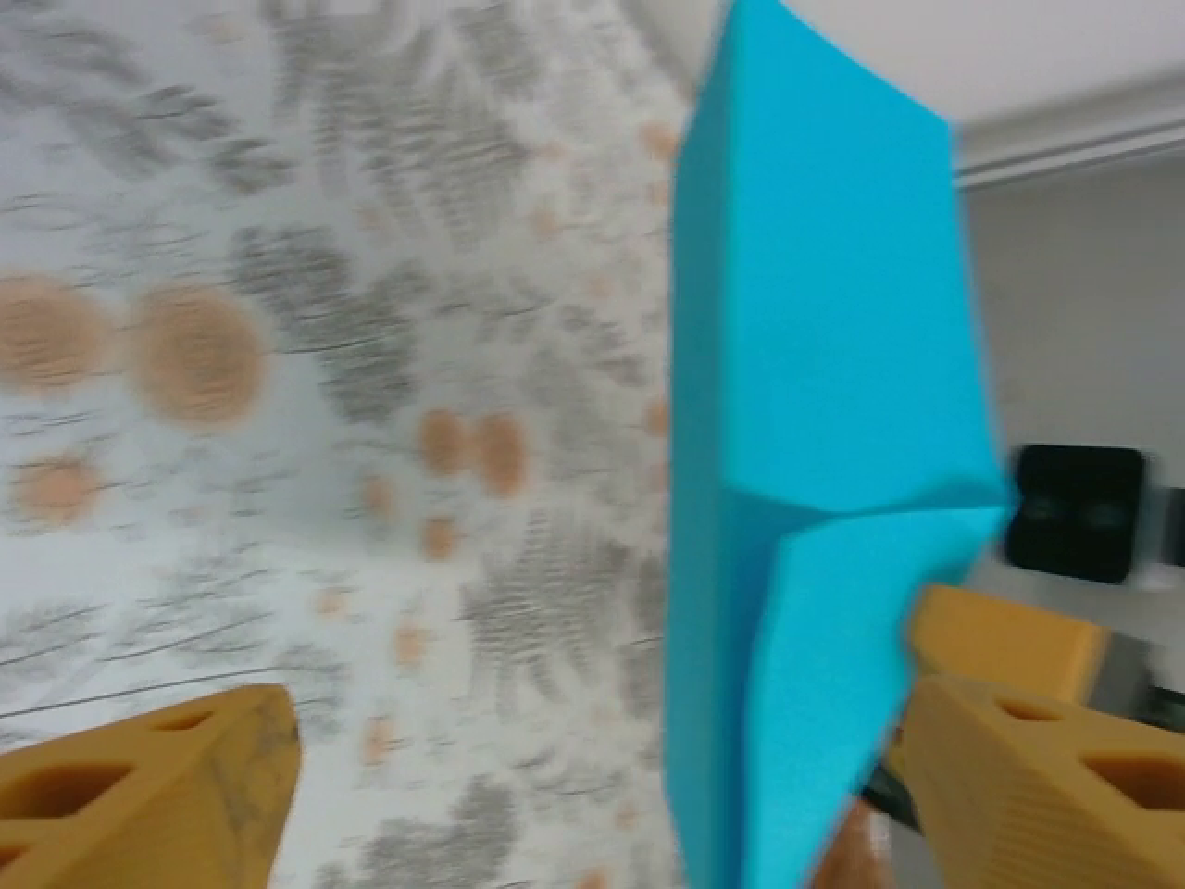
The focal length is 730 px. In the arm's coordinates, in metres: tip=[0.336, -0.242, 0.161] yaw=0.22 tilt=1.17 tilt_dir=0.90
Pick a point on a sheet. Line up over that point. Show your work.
Sheet: pixel (815, 410)
Spot straight below the gripper: (30, 661)
Error right in the image ≈ 0.059 m
Error up in the image ≈ 0.048 m
Image right, in the arm's axes = (cos(yaw), sin(yaw)) = (cos(0.22), sin(0.22)) = (0.976, 0.218)
Image up, in the arm's axes = (-sin(yaw), cos(yaw)) = (-0.218, 0.976)
Move = error right × image right + error up × image up = 0.059 × (0.976, 0.218) + 0.048 × (-0.218, 0.976) = (0.047, 0.060) m
New position = tip + move = (0.336, -0.242) + (0.047, 0.060) = (0.383, -0.182) m
Length of the move = √(0.047² + 0.060²) = 0.076 m
Lined up already (within 0.02 m)? 0.076 ≥ 0.02, so no
